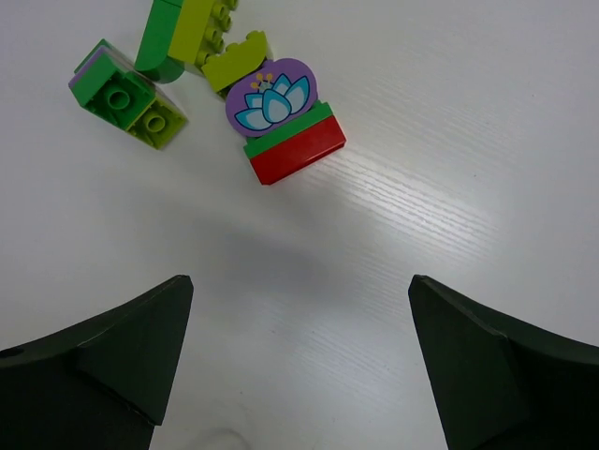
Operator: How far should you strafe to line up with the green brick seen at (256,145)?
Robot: Left by 0.029 meters.
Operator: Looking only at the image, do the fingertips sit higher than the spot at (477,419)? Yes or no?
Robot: Yes.
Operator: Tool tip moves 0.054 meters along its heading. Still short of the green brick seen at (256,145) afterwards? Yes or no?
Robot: Yes.
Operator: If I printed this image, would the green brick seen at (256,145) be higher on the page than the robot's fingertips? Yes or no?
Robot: Yes.
